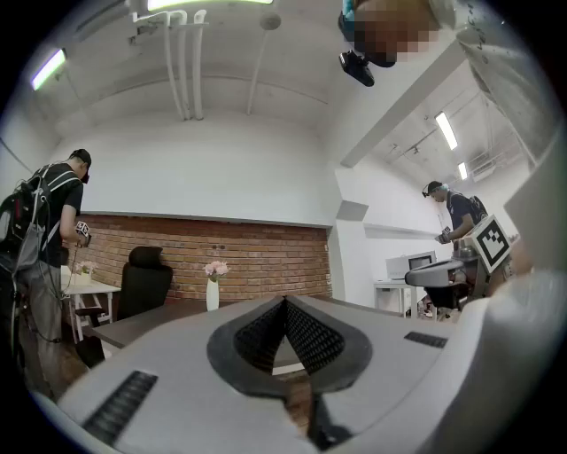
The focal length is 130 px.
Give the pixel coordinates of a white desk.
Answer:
[89,291]

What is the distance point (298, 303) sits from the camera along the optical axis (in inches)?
3.70

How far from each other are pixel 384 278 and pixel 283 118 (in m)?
2.776

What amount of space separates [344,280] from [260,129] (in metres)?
2.060

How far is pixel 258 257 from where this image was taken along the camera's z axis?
118.8cm

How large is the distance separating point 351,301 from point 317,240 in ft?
2.335

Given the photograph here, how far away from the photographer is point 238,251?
1152mm

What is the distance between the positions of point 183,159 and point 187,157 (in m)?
0.042

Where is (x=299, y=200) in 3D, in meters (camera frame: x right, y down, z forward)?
(0.151, -0.273, 1.342)

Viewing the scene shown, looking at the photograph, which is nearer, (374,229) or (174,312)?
(174,312)

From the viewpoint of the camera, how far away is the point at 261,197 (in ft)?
4.035

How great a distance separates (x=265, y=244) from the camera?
49.08 inches

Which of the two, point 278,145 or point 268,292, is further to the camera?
point 278,145

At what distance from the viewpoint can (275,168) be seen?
4.540ft

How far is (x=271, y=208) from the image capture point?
1.224 m

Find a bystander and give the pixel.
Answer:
[49,235]

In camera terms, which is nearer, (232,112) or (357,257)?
(357,257)

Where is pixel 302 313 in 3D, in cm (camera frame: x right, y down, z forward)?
(1.2, 5.9, 8.1)

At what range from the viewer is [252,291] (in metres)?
1.079
